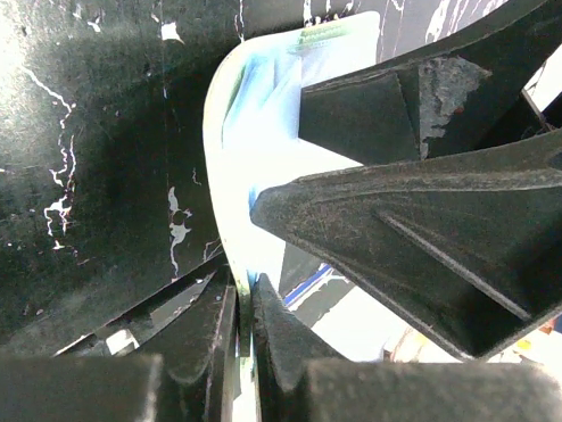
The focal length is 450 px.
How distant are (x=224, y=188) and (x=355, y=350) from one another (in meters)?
0.418

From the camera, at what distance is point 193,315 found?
100 mm

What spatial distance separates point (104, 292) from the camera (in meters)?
0.151

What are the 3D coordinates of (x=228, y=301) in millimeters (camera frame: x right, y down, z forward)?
(-13, 23, 111)

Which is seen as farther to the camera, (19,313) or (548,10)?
(548,10)

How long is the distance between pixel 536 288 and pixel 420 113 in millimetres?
80

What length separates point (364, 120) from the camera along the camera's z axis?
0.584ft

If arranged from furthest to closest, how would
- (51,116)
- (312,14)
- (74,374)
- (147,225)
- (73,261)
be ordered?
(312,14), (147,225), (73,261), (51,116), (74,374)

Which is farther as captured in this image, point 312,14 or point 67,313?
point 312,14

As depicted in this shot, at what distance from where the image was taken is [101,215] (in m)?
0.137

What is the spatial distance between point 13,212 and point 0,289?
0.078ft

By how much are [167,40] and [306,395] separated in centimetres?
12.2

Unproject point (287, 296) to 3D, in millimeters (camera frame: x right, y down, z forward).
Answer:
(4, 55, 285)

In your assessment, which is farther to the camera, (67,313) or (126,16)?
(67,313)

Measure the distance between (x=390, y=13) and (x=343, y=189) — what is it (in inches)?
6.09

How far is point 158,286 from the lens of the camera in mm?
174

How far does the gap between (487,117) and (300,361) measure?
13.6 centimetres

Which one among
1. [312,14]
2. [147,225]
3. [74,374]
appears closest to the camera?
[74,374]

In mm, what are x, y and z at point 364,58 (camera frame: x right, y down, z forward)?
(40, -74, 222)

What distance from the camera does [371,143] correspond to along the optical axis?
18.4 centimetres

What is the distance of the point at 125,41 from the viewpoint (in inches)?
4.72

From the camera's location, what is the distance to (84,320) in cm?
14.9

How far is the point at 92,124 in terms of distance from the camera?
12.1cm
